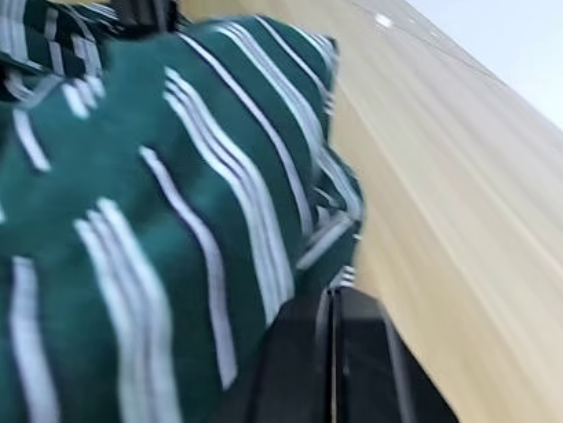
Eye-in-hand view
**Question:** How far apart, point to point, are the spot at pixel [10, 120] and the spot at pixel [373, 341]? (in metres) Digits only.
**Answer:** 0.179

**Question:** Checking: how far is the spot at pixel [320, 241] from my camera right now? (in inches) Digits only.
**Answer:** 7.9

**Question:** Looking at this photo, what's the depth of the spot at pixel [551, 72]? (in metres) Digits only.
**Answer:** 0.619

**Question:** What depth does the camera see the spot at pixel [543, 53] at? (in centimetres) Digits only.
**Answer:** 62.7

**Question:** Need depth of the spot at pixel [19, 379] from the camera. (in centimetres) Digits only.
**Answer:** 9.9

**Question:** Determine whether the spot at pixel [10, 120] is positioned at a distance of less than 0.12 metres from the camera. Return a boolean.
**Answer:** False

